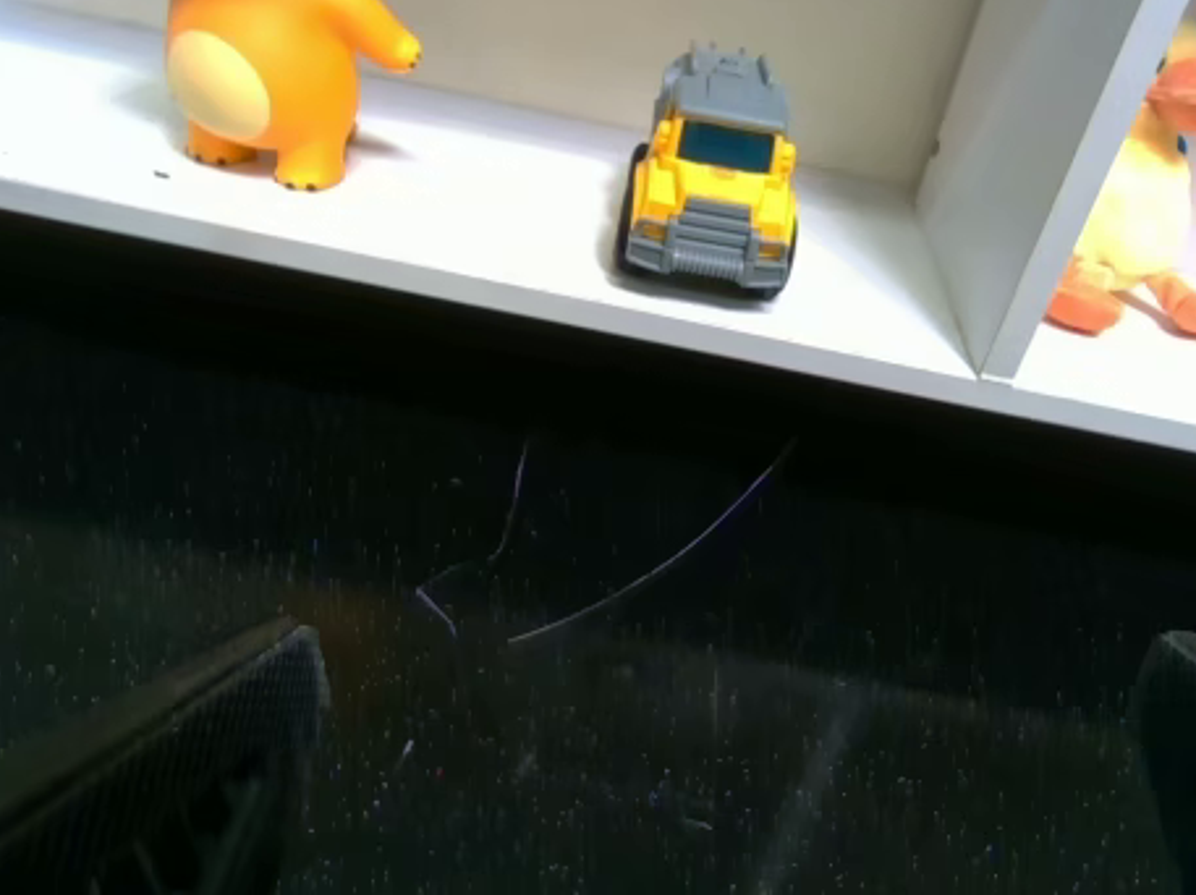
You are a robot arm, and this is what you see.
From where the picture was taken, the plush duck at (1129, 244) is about 14 inches away.
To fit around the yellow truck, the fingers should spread 2 inches.
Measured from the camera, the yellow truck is 11 inches away.
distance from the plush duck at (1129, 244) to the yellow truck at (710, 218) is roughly 8 inches
